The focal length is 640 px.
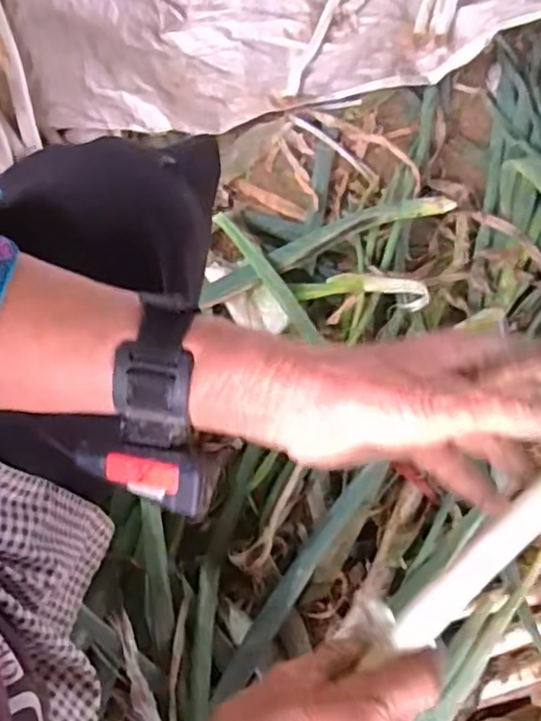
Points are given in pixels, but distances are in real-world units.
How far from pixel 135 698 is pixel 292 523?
0.825 feet

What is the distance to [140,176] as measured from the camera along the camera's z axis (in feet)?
1.206

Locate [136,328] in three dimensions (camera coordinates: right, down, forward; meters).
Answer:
(-0.064, -0.014, 0.294)

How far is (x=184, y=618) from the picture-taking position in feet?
2.208

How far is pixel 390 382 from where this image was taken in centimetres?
27.7

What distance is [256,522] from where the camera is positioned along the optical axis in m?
0.740

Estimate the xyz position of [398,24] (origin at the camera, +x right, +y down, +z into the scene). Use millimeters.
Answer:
(187, -514, 1028)

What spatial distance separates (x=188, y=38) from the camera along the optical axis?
3.297 feet

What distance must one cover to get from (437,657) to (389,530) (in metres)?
0.397

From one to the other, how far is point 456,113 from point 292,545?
0.703m

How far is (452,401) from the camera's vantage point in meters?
0.279

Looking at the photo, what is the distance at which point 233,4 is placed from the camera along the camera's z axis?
102.5cm

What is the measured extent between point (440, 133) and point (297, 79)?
0.225 metres

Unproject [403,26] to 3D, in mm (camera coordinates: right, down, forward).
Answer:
(196, -511, 1029)

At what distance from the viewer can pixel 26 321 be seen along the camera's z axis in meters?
0.287

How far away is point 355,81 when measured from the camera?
98.2cm

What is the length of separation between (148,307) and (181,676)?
487 mm
